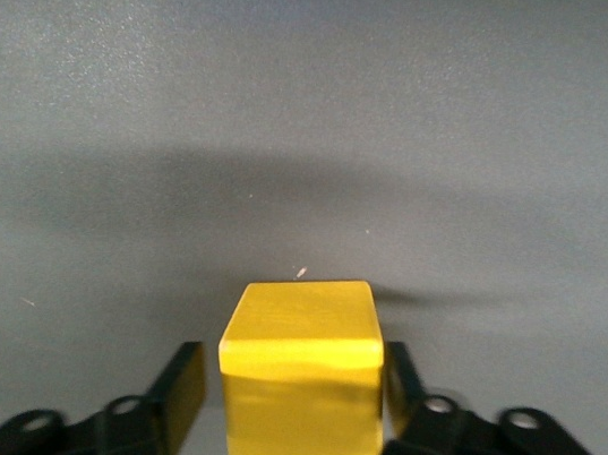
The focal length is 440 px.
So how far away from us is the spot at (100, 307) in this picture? 7.3 inches
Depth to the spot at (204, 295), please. 7.2 inches
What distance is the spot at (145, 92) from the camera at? 6.4 inches
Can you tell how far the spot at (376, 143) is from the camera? 6.5 inches
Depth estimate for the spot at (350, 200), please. 6.7 inches
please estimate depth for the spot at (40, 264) 7.2 inches
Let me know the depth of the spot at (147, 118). 6.5 inches
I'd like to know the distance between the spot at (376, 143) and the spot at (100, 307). 5.2 inches
